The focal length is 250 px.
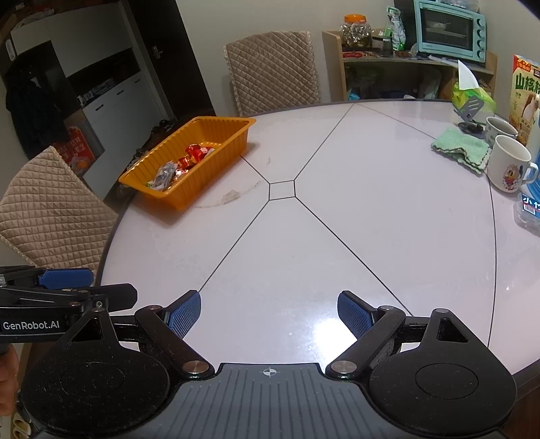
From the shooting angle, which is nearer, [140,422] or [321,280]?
[140,422]

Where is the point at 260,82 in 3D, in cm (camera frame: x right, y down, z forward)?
(-4.8, -75.9, 110.5)

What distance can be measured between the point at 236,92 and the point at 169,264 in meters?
1.08

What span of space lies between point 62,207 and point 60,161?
0.19 meters

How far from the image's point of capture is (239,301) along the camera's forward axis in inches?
12.42

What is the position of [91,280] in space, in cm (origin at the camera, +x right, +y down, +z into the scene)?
(-17.9, 4.7, 20.4)

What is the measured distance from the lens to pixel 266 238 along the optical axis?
374mm

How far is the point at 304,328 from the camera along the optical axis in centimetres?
27.5

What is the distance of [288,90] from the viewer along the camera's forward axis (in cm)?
112.7

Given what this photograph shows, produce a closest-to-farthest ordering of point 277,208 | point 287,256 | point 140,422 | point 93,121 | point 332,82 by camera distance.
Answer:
point 140,422 < point 287,256 < point 277,208 < point 332,82 < point 93,121

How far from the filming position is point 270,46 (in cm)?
97.1

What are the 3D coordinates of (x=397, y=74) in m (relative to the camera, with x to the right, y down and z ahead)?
(0.761, -0.953, 1.142)

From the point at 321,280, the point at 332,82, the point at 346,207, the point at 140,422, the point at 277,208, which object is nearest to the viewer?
the point at 140,422

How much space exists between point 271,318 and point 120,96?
9.249 feet

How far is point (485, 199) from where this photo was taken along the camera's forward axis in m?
0.32

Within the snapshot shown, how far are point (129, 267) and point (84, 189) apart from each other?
2.322 ft

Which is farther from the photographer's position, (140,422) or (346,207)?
(346,207)

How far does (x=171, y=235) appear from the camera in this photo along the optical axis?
42.4cm

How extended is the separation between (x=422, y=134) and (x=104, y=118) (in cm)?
254.2

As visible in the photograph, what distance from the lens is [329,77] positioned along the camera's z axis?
120.5 centimetres

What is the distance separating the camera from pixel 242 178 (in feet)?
1.60

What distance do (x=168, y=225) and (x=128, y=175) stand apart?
0.621 feet

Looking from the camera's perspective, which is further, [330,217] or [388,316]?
[330,217]
